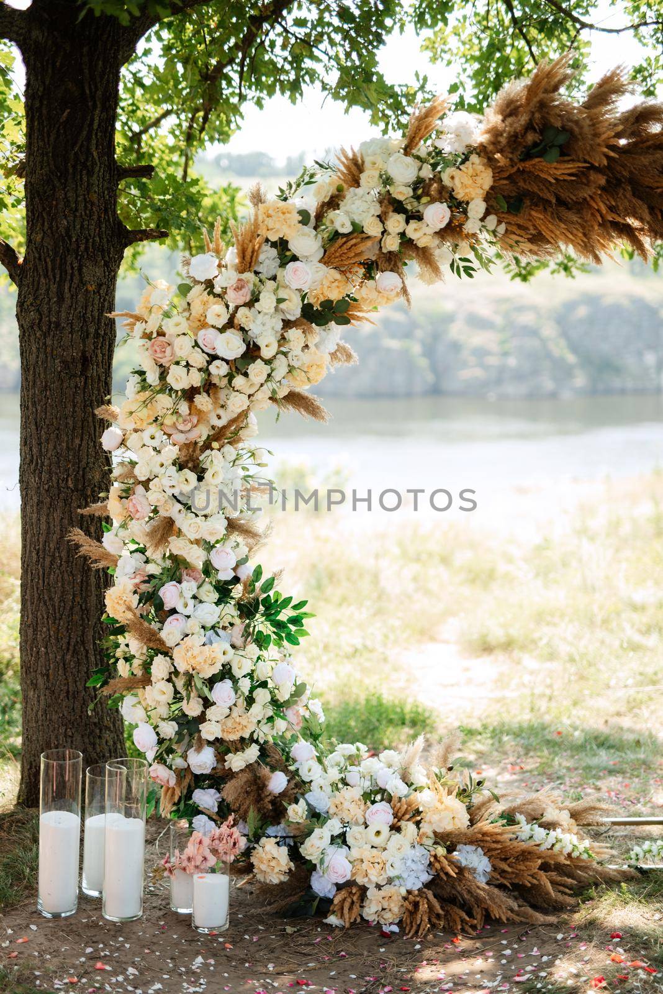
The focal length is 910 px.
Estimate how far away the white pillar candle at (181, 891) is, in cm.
312.9
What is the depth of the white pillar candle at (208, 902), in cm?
300.4
